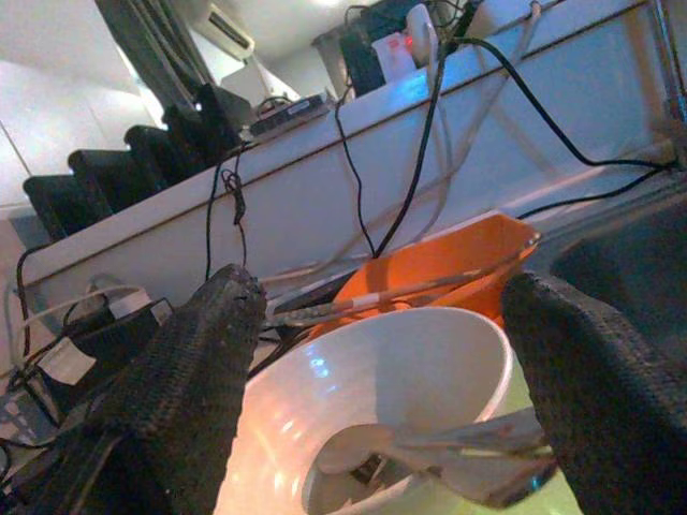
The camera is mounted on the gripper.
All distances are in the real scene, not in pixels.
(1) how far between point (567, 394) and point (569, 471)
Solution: About 1.3 cm.
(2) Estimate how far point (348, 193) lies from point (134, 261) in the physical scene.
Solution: 32.8 cm or so.
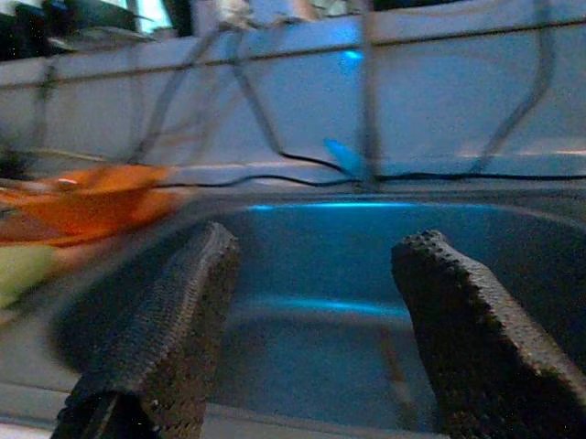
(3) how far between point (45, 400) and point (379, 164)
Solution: About 47.6 cm.
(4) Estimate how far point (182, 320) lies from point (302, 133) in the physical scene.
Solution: 51.4 cm or so.
